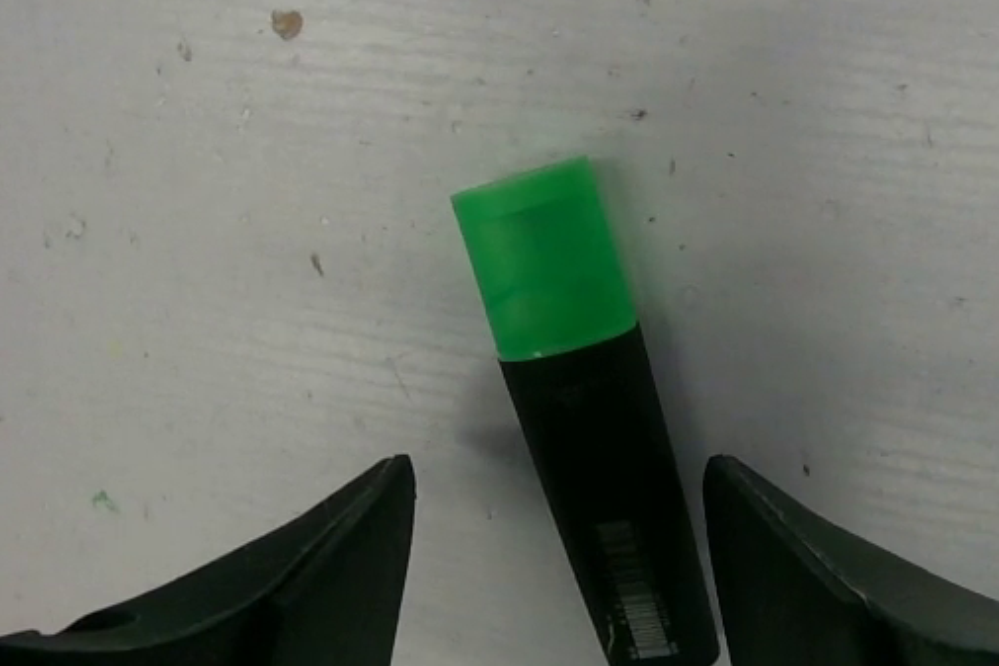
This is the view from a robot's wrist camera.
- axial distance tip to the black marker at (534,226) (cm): 1.8
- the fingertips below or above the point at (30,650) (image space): above
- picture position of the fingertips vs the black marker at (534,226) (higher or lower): lower
